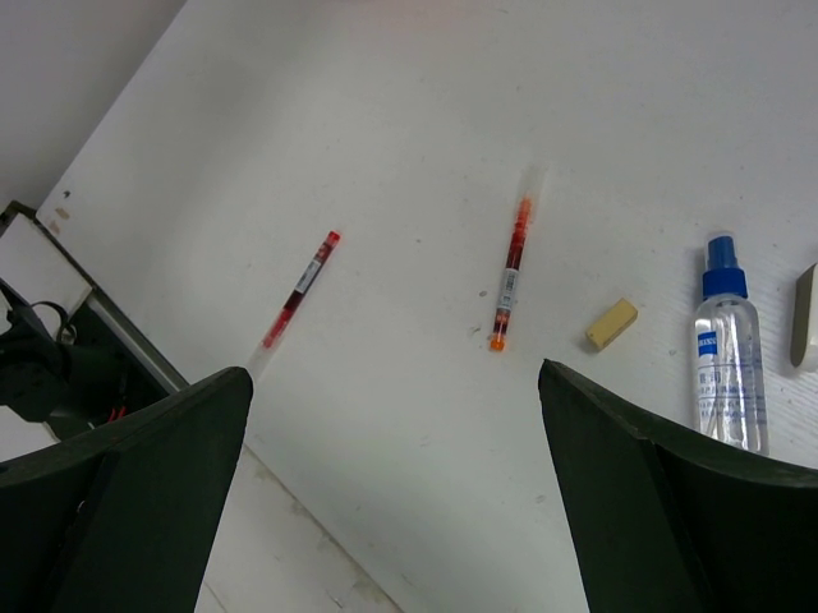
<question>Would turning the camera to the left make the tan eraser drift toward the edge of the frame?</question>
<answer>yes</answer>
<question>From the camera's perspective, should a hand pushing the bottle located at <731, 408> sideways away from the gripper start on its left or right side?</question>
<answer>left</answer>
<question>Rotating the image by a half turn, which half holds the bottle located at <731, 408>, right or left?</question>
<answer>left</answer>
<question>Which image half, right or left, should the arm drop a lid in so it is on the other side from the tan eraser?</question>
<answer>left</answer>
